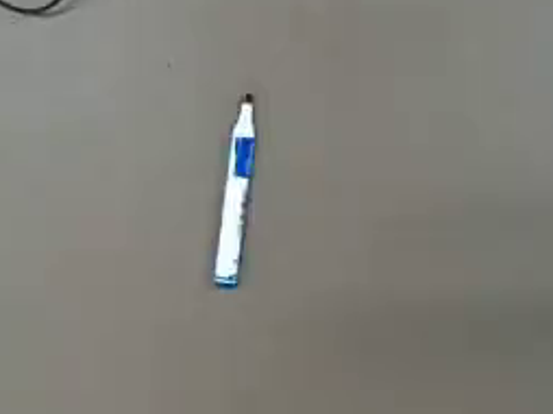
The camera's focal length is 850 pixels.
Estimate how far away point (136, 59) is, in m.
0.60
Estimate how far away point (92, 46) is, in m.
0.60
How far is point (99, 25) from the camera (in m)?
0.60
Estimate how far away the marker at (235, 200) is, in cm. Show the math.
Physical span ~ 13.8 cm
Edge pixels: (224, 288), (249, 94)
Span in the image = sqrt((249 - 224)**2 + (288 - 94)**2) = 196 px
Depth = focal length * physical span / span in the image = 850 * 13.8 / 196 = 59.8 cm
